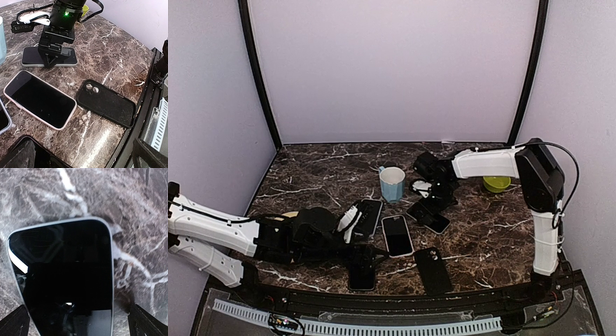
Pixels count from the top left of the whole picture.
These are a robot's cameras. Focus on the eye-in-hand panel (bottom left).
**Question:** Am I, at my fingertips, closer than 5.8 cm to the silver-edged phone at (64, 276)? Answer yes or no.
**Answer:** yes

